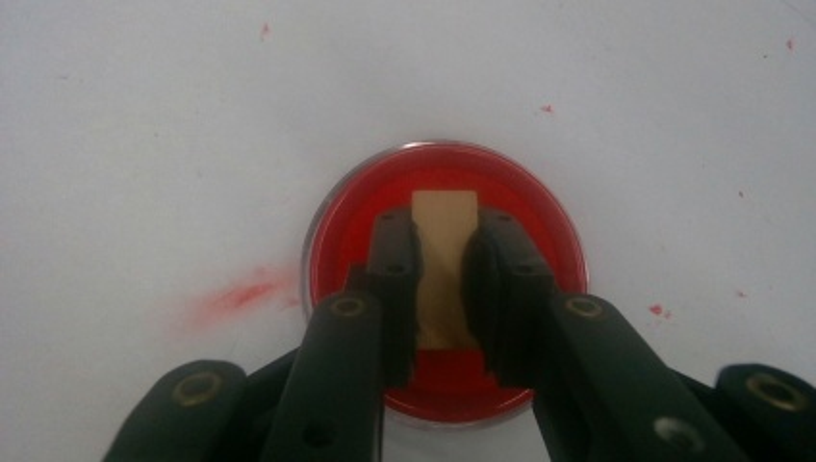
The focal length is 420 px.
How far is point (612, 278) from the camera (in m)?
0.133
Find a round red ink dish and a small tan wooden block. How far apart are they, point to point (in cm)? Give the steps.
Round red ink dish: pixel (451, 397), depth ≈ 10.5 cm
Small tan wooden block: pixel (443, 208), depth ≈ 9.5 cm
Offset across the image ≈ 4.7 cm
Depth offset = 10.5 − 9.5 = 1.0 cm
Straight-line distance = √(offset across the image² + depth offset²) = √(4.7² + 1.0²) = 4.8 cm
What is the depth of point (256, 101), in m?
0.136
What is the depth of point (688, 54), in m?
0.159
